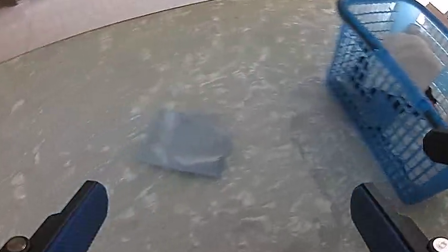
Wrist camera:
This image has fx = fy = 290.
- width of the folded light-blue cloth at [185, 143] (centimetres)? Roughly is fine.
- Somewhere near 10 centimetres.
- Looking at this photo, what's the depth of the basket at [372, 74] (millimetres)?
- Depth: 295 millimetres.
